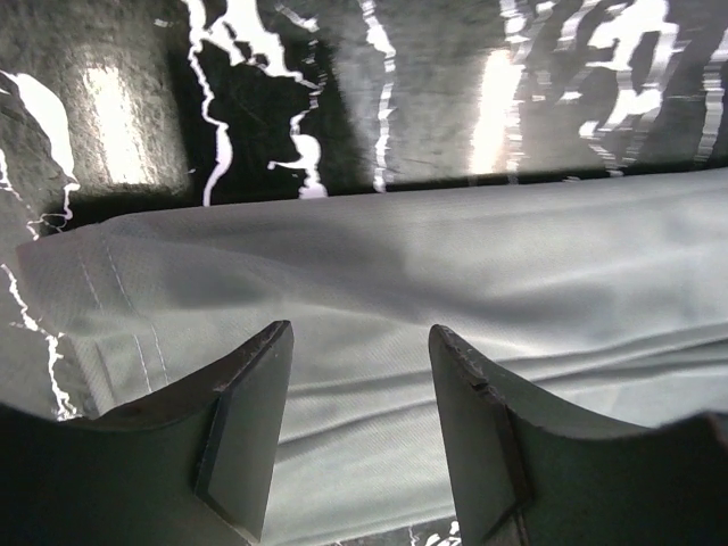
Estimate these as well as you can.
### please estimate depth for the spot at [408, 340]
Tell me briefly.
From where the picture was taken, the spot at [408, 340] is about 17.6 cm away.

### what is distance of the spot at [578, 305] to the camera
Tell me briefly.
Seen from the camera, the spot at [578, 305] lies at a depth of 19.4 cm.

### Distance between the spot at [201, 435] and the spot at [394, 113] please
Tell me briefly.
From the spot at [201, 435] to the spot at [394, 113] it is 11.0 cm.

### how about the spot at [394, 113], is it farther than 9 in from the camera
nope

